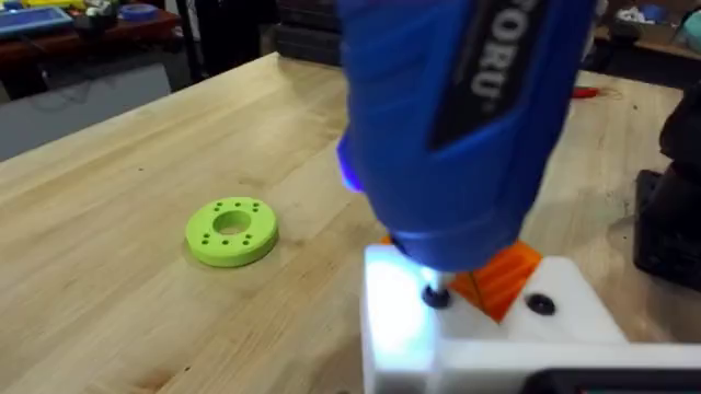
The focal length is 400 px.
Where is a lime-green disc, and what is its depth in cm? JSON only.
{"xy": [232, 228], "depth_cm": 41.6}
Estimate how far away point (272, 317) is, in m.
0.337
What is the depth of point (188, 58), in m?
2.614
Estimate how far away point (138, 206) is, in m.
0.447
